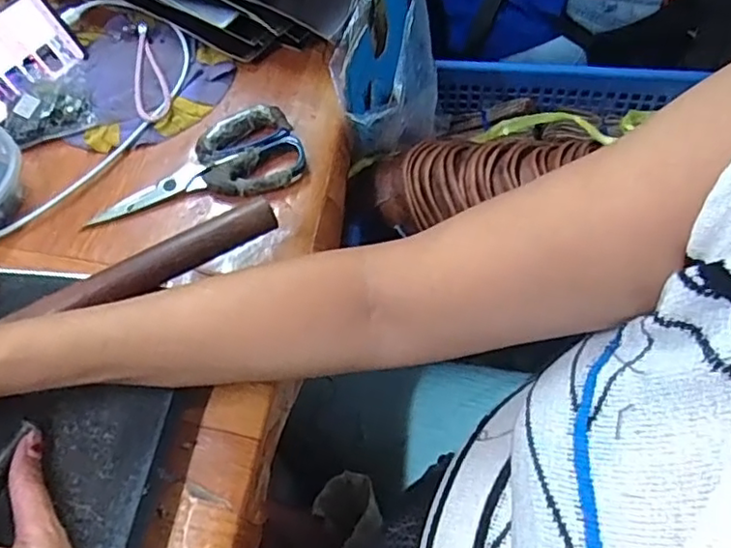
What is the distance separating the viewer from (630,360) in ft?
0.92

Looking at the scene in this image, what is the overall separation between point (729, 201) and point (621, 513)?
0.13 meters

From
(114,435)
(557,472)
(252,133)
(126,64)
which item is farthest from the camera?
(126,64)

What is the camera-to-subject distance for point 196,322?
35.4 centimetres

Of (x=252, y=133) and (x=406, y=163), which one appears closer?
(x=252, y=133)

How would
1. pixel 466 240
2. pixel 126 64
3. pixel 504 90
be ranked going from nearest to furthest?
pixel 466 240
pixel 126 64
pixel 504 90

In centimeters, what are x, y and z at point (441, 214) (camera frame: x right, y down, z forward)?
(7.0, -5.8, 57.7)

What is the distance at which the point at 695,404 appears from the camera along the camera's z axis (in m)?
0.24

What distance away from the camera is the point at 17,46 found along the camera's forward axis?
543mm

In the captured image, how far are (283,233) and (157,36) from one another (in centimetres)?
27.4

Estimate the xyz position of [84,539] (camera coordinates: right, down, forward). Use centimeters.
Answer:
(-15.0, 14.0, 34.5)

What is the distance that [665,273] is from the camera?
0.26m

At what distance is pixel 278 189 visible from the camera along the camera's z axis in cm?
49.9

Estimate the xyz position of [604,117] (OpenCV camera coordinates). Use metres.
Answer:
(0.291, -0.192, 0.746)

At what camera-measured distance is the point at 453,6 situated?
0.89 m

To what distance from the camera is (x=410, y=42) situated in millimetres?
523

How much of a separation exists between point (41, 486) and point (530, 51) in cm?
77.8

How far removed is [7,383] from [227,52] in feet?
1.21

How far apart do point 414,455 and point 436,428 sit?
32 mm

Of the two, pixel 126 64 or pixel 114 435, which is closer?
pixel 114 435

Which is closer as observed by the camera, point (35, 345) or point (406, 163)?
point (35, 345)

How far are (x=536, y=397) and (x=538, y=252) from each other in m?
0.08

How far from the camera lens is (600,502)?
267 mm
